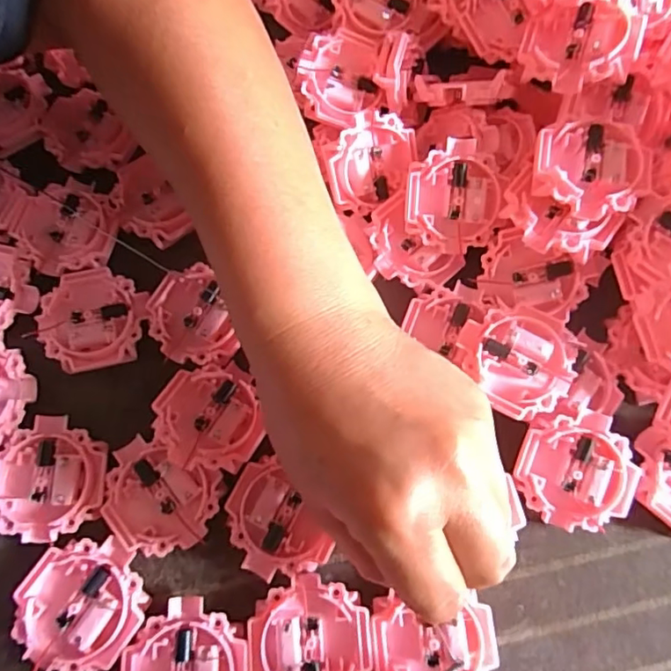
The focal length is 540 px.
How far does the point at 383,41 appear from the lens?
0.985 feet

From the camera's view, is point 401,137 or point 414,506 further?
point 401,137

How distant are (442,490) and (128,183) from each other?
0.769 ft

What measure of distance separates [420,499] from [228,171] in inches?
5.43

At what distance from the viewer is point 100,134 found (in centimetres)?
30.0

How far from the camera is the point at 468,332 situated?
0.26 m

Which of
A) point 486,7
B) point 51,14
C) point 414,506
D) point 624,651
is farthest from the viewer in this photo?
point 486,7

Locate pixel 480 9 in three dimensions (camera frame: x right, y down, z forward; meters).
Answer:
(0.078, -0.175, 0.289)

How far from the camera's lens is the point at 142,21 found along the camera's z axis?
0.20 m

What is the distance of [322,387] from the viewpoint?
193 millimetres

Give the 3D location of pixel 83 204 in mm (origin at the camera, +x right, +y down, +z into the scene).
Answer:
(-136, -70, 287)

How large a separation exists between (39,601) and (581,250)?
0.946 feet

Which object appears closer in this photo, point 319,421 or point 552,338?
point 319,421

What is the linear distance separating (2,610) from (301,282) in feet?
0.66

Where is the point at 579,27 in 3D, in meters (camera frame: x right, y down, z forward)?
(0.117, -0.147, 0.258)

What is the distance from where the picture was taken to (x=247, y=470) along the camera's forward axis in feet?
0.83

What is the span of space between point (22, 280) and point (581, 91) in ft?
0.95

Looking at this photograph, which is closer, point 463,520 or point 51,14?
point 463,520

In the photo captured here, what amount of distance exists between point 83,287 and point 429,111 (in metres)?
0.21

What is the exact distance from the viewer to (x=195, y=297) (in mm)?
277

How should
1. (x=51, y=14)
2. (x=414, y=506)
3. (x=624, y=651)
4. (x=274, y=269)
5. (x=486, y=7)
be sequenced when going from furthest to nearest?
(x=486, y=7) → (x=624, y=651) → (x=51, y=14) → (x=274, y=269) → (x=414, y=506)

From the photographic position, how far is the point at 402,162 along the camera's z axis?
0.29 metres

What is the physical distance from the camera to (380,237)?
0.28 meters
